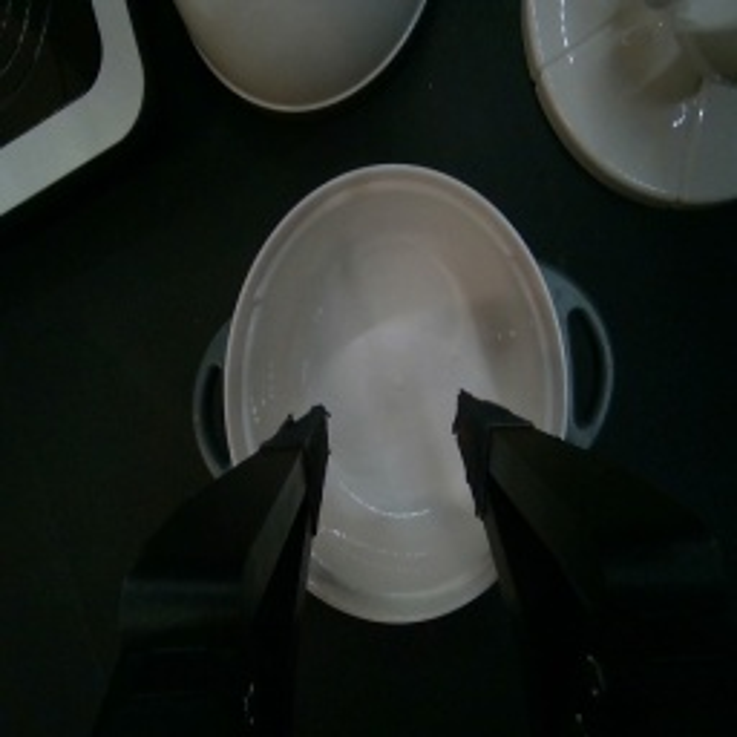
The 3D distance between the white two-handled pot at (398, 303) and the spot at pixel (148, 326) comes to 119 millimetres.
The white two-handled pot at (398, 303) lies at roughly 196 millimetres from the camera.
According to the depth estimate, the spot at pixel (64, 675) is 216 millimetres from the camera.
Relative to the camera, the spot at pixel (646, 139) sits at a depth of 193 millimetres.
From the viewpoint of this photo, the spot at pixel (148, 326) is 214 millimetres away.
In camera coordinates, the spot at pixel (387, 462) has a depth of 194 millimetres.
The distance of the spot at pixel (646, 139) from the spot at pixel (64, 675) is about 325 millimetres.
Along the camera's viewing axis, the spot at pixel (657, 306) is 192 millimetres out.
